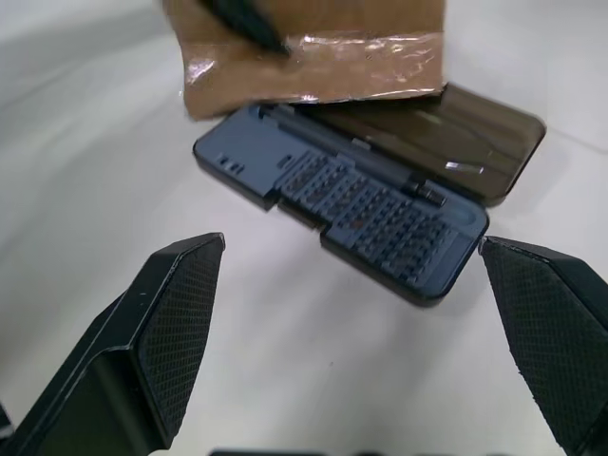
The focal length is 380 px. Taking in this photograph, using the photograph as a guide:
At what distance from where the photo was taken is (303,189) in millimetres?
250

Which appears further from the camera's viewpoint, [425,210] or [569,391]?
[425,210]

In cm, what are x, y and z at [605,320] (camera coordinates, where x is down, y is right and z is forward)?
(1.5, 5.0, 6.1)

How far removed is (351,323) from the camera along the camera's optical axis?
20.4 centimetres

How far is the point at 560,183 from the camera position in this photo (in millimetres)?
253

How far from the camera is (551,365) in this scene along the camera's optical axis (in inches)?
2.87

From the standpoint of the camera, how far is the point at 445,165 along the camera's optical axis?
10.13 inches

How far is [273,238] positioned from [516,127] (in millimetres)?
203

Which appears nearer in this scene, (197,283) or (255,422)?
(197,283)

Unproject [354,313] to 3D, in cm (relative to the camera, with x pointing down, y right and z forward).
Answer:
(4.7, 3.1, 20.7)

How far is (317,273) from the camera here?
0.224 metres

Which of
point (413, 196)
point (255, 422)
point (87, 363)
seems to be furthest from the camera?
point (413, 196)

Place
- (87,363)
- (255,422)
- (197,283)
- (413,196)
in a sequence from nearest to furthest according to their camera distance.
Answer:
(87,363) → (197,283) → (255,422) → (413,196)

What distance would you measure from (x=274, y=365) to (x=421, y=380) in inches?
2.88

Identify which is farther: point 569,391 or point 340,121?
point 340,121

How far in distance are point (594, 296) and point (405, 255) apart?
0.500 ft

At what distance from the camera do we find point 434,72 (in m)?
0.274

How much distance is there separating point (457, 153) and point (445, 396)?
165 millimetres

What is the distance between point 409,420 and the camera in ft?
0.563

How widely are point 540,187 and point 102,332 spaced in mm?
277

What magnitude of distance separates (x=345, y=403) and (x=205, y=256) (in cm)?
12.6

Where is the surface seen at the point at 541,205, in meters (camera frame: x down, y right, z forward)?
(-0.015, 0.159, 0.244)

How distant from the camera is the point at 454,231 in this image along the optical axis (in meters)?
0.227
